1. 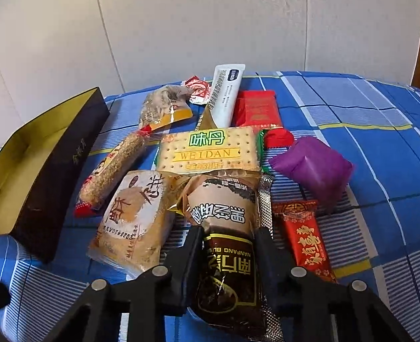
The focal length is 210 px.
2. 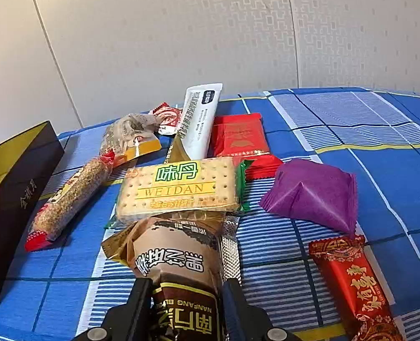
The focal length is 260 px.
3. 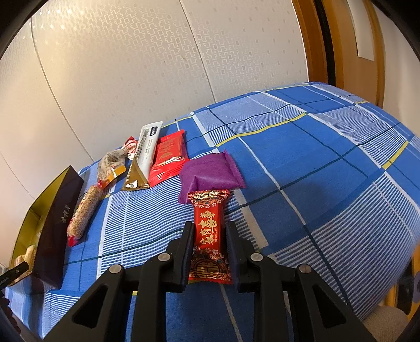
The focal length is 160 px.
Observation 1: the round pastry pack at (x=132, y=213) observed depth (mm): 135
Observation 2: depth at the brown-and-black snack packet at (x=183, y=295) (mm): 93
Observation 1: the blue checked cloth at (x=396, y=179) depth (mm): 135
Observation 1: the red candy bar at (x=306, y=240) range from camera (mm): 104
